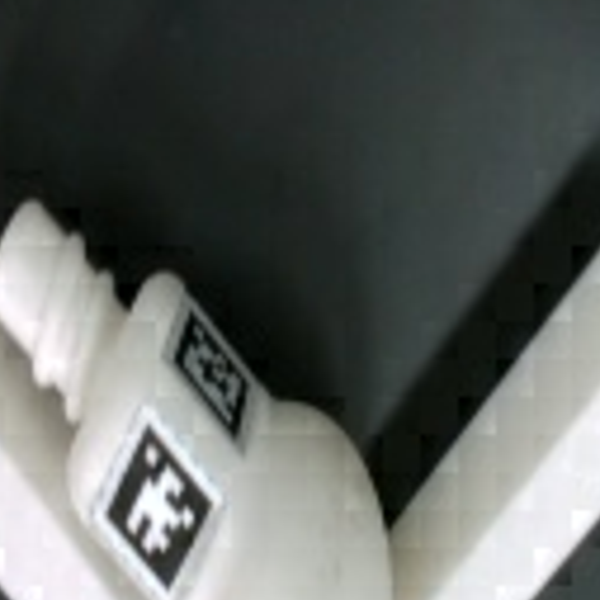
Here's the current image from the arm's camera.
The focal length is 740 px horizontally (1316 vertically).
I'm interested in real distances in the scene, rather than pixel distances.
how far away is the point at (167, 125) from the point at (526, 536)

4.8 in.

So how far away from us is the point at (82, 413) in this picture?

7.6 in.

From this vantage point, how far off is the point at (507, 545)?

8.3 in.

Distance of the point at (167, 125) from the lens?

8.3 in.

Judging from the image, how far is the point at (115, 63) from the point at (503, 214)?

4.5 in.

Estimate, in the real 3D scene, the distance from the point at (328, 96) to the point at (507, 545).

3.5 in.

